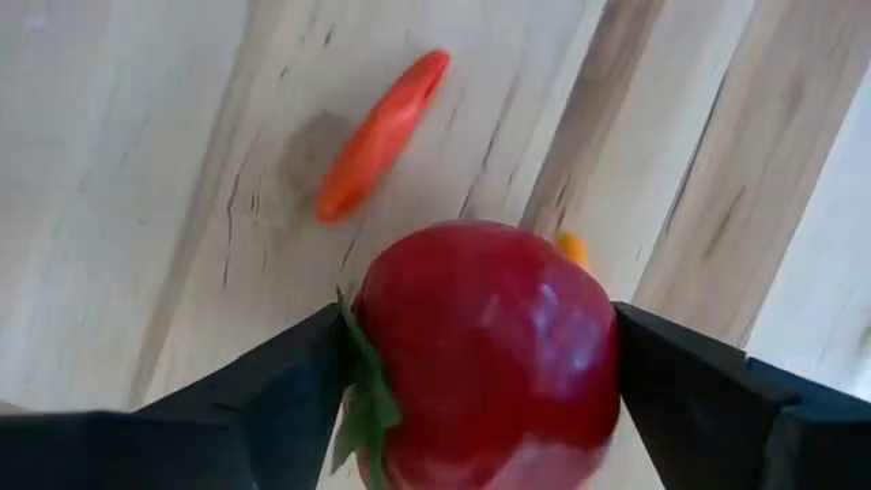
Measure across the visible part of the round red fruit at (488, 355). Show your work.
True size ≈ 4.8 cm
Endpoints: (377, 355), (618, 355)
Apparent size = 618 - 377 = 241 px
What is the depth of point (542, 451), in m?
0.078
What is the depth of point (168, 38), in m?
0.125
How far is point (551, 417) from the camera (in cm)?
7.8
